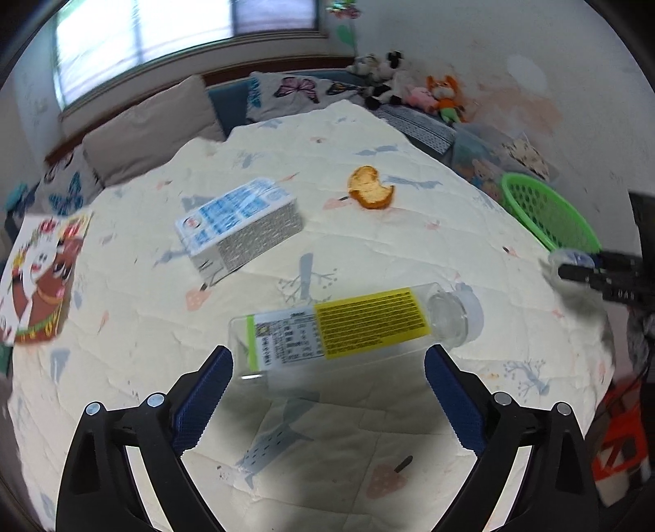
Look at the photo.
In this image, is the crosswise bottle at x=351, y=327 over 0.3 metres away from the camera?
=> No
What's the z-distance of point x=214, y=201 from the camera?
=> 0.221 metres
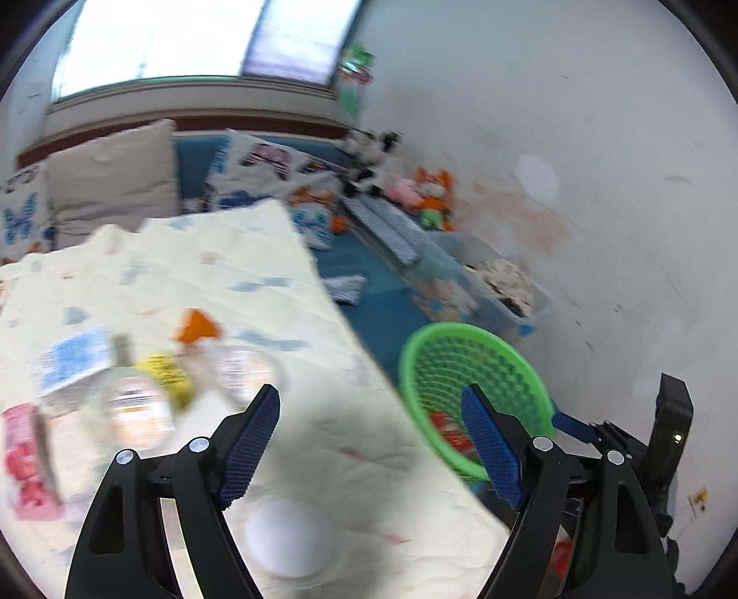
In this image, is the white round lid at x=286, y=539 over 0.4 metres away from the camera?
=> No
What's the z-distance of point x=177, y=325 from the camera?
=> 0.293 metres
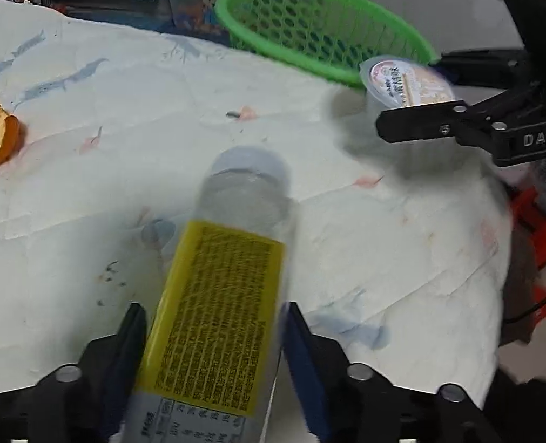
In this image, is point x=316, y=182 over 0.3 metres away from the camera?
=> No
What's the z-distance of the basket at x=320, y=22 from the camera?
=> 0.444 metres
